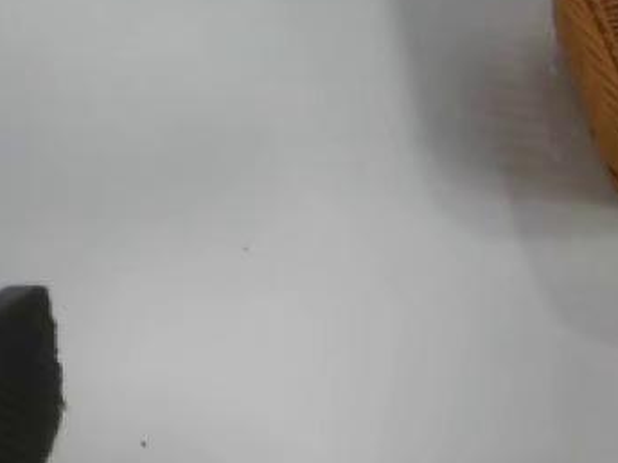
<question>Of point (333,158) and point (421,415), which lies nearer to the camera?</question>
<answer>Point (421,415)</answer>
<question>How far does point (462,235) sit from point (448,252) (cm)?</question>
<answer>Approx. 1.2cm</answer>
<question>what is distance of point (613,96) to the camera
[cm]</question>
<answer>Approx. 39.0cm</answer>
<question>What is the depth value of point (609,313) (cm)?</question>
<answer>Approx. 42.2cm</answer>
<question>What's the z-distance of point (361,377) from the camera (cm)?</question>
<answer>Approx. 40.5cm</answer>
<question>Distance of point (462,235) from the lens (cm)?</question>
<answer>Approx. 44.2cm</answer>
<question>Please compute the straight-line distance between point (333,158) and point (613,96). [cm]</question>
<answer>Approx. 14.2cm</answer>
